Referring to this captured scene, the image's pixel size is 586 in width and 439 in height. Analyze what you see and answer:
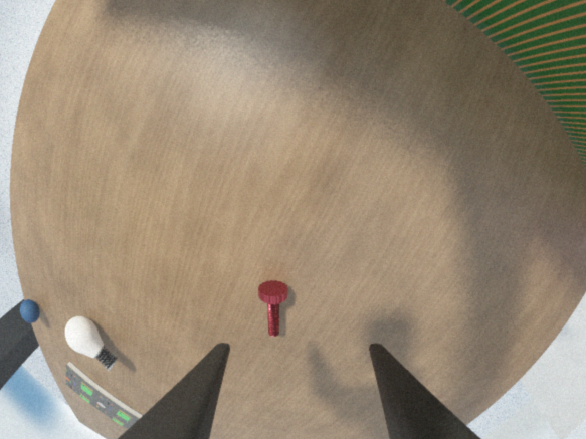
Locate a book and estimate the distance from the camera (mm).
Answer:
[101,396], 295 mm

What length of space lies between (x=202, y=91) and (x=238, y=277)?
0.499ft

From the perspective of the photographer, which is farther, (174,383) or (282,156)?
(174,383)

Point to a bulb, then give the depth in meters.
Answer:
(87, 341), 0.208 meters

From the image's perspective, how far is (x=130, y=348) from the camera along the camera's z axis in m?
0.25

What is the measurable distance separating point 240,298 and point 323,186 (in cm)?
12.2

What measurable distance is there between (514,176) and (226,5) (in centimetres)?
29.1

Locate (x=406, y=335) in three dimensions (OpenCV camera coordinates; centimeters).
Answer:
(11.8, 12.1, 22.3)

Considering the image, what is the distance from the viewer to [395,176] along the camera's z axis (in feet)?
0.58

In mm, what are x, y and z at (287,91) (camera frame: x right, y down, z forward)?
(-4, -90, 160)

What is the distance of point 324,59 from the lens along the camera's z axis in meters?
0.15

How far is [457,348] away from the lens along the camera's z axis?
0.23 m

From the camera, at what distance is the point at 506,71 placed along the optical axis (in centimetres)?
13.9

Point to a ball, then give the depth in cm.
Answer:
(34, 308), 23.0 cm

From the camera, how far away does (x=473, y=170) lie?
17.0cm

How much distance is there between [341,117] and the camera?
0.16 metres

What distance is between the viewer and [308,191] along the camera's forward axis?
0.595 feet

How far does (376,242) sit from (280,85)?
140mm

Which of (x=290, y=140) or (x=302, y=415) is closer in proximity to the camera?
(x=290, y=140)

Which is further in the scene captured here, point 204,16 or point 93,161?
point 93,161

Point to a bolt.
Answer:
(273, 295)
